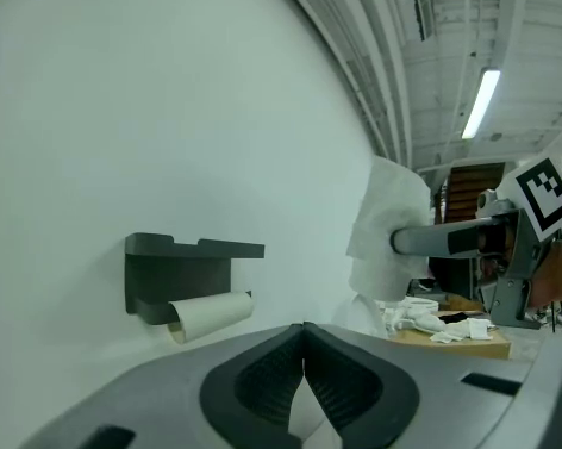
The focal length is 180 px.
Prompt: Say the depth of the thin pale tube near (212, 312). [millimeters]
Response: Roughly 189mm from the viewpoint.

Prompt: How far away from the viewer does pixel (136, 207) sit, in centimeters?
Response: Roughly 20cm.

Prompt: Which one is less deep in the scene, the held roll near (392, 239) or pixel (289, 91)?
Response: The held roll near (392, 239) is nearer the lens.

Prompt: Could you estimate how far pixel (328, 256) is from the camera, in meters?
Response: Pixel (328, 256) sits about 0.65m away.

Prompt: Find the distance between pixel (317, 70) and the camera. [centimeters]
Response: Estimated at 81cm.

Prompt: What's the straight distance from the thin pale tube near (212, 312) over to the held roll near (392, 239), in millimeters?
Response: roughly 216mm

